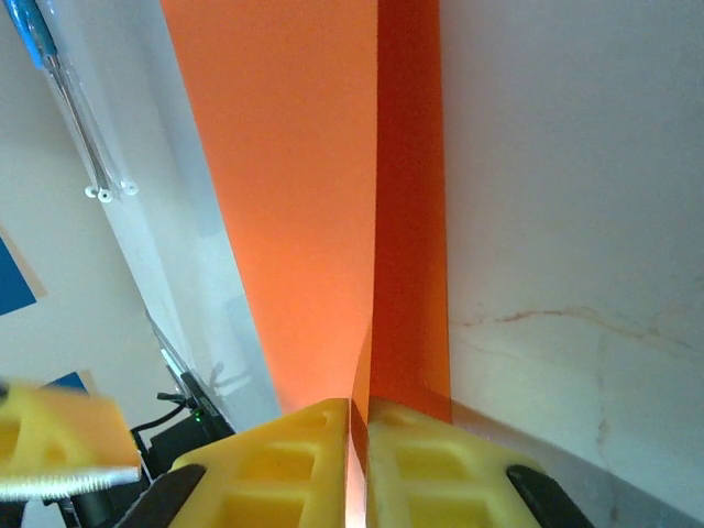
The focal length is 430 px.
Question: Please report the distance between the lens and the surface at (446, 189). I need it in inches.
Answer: 2.7 in.

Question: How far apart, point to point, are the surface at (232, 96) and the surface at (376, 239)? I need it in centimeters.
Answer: 6.1 cm.

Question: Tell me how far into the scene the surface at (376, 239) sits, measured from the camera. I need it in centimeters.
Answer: 8.7 cm.

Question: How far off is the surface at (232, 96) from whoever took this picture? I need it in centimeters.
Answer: 11.5 cm.

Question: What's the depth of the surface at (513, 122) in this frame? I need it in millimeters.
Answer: 54 mm.

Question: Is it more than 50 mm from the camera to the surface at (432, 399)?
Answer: Yes.

